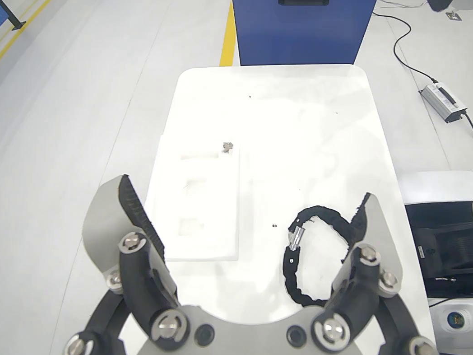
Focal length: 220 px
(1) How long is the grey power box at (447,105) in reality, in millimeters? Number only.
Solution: 284
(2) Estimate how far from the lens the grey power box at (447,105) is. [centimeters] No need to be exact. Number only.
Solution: 127
